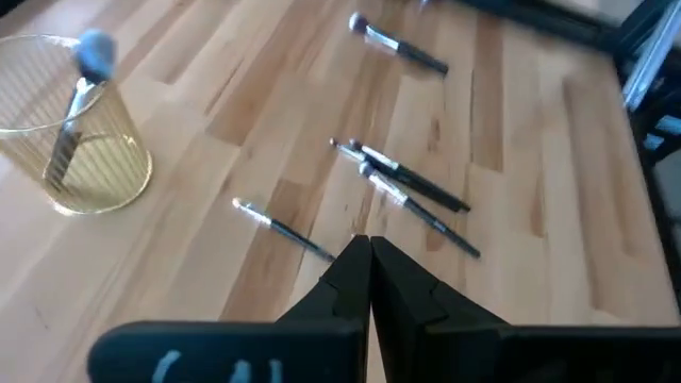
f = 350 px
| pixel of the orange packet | Not in frame. |
| point (198, 55) depth value | 373 mm. |
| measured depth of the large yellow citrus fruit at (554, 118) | No large yellow citrus fruit in this image. |
| depth reading for point (225, 170) | 310 mm. |
| camera depth of the brushes at (318, 250) | 287 mm. |
